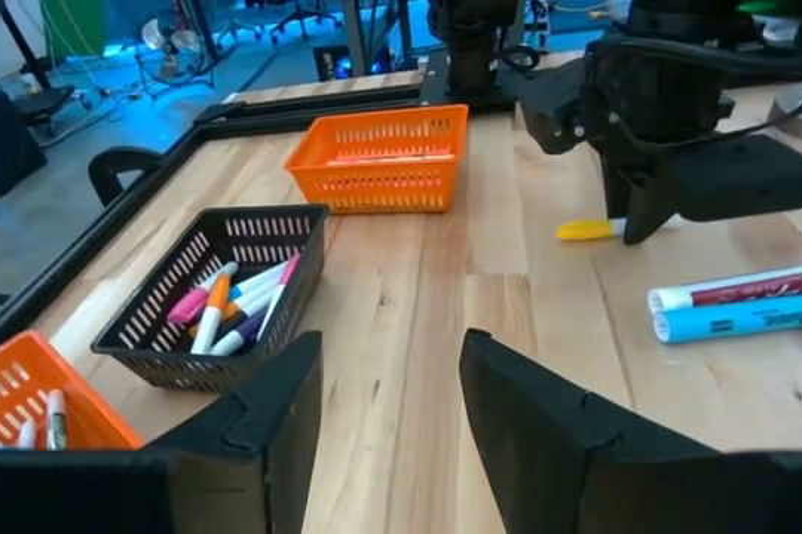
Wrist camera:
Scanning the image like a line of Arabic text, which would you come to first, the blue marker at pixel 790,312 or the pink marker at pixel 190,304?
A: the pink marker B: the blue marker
B
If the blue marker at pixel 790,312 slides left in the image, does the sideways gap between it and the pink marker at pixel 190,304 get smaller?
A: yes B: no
A
